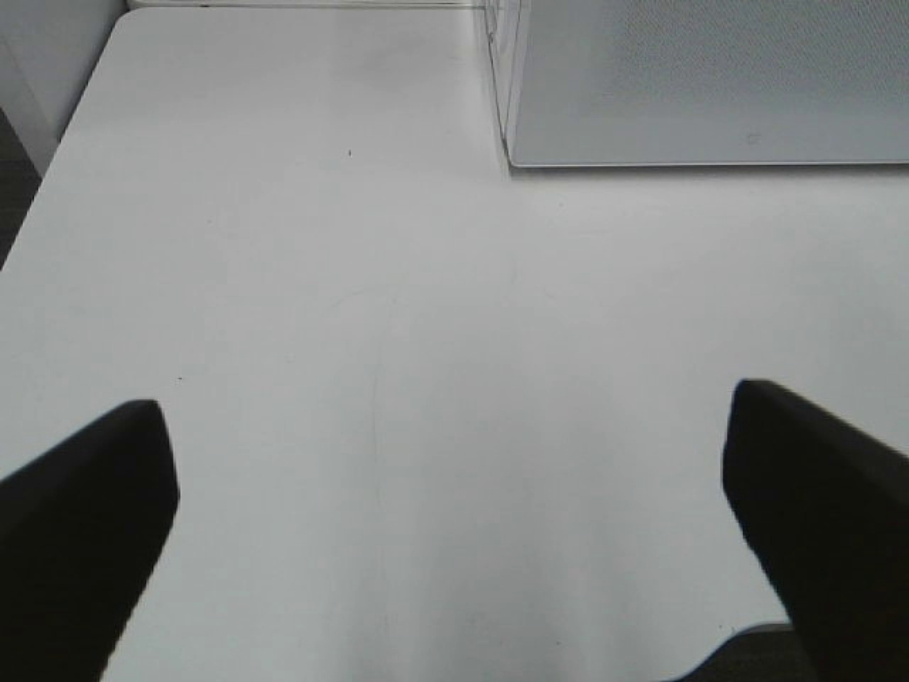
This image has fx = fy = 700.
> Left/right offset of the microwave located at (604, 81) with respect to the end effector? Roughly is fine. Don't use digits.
one hundred eight millimetres right
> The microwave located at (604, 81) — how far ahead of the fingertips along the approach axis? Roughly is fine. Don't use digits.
three hundred ninety-five millimetres
